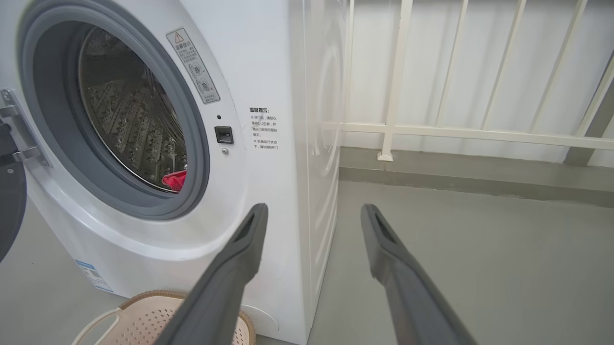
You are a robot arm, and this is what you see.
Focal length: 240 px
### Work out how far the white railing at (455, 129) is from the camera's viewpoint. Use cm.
That's 97.3 centimetres.

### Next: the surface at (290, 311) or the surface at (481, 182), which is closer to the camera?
The surface at (290, 311).

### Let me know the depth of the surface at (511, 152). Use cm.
Estimated at 107.1 centimetres.

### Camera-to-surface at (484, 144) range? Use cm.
It's 108.2 centimetres away.

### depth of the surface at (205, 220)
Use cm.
Maybe 37.7 centimetres.

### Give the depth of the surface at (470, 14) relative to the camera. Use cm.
It's 84.5 centimetres away.

